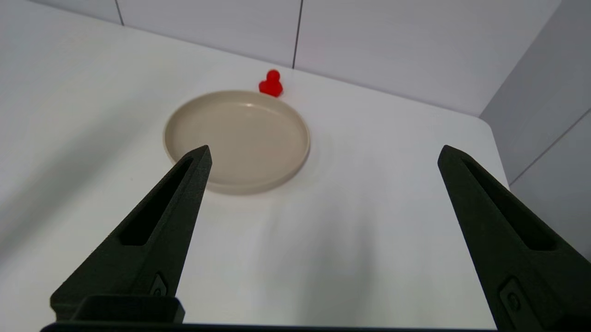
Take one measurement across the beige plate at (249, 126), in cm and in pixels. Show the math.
Physical size: about 20.6 cm
Opposite edges: (164, 142), (309, 142)
Apparent size = 309 - 164 = 145 px
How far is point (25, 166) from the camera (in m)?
0.384
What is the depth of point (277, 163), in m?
0.437
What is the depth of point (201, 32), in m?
0.650
